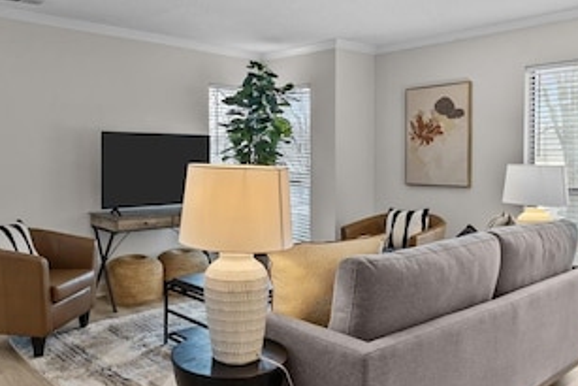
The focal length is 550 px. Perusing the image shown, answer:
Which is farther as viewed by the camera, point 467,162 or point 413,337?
point 467,162

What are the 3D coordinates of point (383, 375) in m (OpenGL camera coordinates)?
(0.31, -0.61, -1.89)

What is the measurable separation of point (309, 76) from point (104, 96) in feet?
7.05

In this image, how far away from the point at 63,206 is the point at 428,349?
11.5 feet

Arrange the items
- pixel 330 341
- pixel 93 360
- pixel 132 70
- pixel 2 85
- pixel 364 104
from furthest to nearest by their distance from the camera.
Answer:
pixel 364 104 > pixel 132 70 > pixel 2 85 > pixel 93 360 > pixel 330 341

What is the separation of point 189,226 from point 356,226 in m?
3.52

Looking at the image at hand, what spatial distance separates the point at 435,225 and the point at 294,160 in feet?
5.89

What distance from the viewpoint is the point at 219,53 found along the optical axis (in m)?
5.65

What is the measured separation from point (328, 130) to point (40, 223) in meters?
2.88

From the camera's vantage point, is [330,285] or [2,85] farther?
[2,85]

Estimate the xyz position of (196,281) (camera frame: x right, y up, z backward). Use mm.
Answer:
(-597, -559, -3451)

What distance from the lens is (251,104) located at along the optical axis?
5.36 meters

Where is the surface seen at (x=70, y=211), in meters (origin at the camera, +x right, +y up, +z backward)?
(-1.91, -0.16, -4.60)

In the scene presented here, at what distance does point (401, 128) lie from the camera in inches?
223

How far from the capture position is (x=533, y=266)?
2871mm

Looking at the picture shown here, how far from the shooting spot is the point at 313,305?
2294mm

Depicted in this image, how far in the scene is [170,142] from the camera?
5.03 meters

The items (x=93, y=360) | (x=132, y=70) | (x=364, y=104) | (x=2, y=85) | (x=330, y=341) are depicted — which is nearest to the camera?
(x=330, y=341)

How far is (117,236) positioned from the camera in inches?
194

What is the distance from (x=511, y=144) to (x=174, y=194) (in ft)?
9.92

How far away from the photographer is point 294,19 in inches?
183

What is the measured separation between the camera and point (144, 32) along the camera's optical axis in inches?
196
